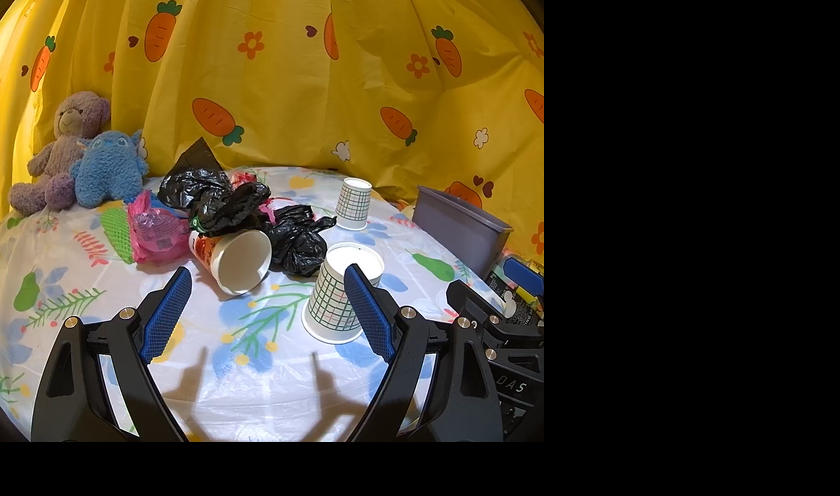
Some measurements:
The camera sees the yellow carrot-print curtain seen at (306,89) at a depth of 44.4 cm.
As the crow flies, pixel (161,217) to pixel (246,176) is 14.8 cm.
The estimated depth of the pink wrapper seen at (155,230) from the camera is 20.4 cm.
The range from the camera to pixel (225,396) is 12.4 cm.
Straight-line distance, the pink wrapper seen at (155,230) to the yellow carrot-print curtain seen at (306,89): 44.6 cm.
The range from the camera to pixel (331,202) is 44.6 cm.
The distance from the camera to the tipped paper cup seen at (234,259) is 20.6 cm.
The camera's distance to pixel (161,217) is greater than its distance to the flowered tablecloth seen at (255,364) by 5.7 cm.
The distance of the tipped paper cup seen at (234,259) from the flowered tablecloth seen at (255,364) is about 10.0 cm.
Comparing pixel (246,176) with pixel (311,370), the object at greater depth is pixel (246,176).
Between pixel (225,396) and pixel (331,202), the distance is 39.7 cm.
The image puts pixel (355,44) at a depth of 46.2 cm.
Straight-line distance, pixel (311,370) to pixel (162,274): 19.4 cm.
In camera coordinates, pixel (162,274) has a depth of 23.6 cm.
